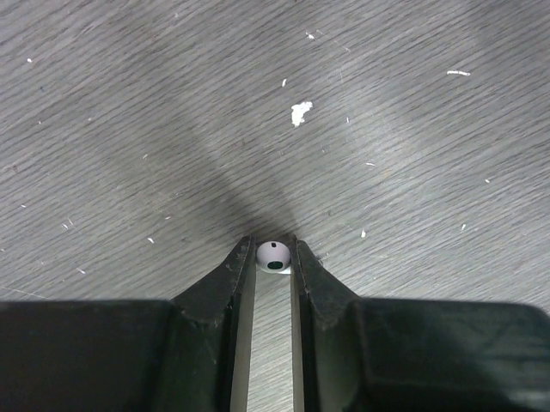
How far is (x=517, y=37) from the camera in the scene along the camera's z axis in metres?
0.129

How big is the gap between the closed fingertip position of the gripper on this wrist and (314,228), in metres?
0.021

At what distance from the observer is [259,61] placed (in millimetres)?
123

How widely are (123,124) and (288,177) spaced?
6.7 cm

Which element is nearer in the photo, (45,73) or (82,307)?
(82,307)

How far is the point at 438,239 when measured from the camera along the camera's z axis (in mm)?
160

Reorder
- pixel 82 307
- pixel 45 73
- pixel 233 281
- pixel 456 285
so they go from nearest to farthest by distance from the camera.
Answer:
1. pixel 82 307
2. pixel 233 281
3. pixel 45 73
4. pixel 456 285

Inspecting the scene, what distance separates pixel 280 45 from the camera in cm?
12.2

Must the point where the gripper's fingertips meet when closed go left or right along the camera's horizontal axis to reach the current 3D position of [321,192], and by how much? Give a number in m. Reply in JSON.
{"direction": "right", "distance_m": 0.022}

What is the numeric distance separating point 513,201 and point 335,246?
0.086 metres

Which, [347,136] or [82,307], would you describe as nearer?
[82,307]

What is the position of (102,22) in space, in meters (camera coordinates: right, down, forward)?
(-0.059, -0.063, 0.114)

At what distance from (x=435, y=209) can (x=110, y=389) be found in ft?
0.501

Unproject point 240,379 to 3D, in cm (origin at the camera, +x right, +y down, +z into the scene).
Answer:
(-0.9, 4.2, 8.1)

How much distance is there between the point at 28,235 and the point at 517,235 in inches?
8.80

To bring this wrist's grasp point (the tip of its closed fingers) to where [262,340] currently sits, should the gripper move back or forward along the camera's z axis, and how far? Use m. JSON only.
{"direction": "forward", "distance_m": 0.023}

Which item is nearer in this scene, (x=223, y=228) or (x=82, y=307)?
(x=82, y=307)

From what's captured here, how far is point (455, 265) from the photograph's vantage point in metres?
0.167

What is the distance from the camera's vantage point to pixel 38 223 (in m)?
0.137

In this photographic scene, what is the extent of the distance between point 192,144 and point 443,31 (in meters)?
0.105

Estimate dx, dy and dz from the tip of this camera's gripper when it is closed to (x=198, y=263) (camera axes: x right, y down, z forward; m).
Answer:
(-0.032, 0.009, 0.002)

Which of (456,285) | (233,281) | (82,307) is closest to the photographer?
(82,307)

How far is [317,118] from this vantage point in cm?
13.3

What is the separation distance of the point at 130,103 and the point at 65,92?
2.2 cm

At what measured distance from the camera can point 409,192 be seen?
5.88 inches

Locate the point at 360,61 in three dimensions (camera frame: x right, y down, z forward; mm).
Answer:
(32, -55, 127)

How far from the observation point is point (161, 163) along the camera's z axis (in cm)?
13.3
